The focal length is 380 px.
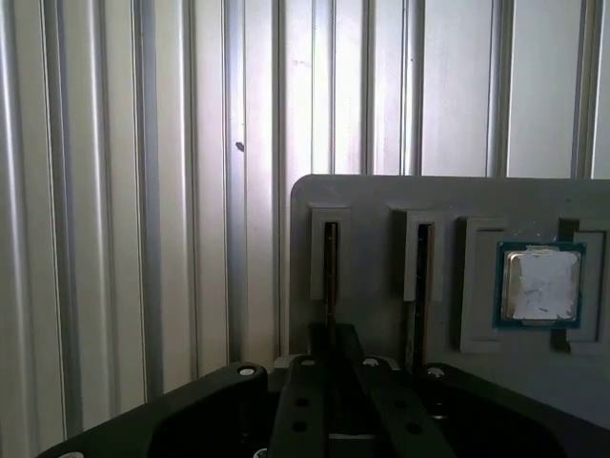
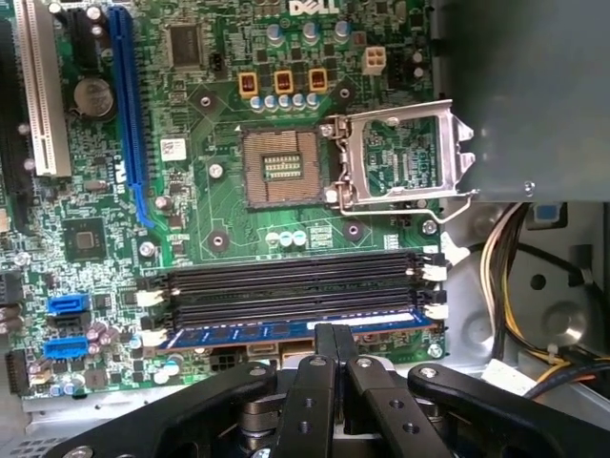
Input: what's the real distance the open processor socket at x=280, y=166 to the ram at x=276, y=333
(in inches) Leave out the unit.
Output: 3.5
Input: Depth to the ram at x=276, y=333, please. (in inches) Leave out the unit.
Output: 7.6
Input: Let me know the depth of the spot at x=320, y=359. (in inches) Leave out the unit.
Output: 4.8
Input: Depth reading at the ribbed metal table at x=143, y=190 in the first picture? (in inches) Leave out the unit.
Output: 6.8
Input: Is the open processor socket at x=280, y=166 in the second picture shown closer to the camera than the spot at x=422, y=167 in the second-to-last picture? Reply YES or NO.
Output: NO
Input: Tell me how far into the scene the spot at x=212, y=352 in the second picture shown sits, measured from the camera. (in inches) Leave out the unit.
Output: 8.3
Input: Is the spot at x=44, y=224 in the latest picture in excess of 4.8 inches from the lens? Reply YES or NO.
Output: YES
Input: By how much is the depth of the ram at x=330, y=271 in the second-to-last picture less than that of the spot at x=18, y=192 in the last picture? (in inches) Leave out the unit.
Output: 1.6
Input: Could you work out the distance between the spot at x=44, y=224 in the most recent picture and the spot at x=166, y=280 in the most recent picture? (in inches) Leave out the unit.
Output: 3.0
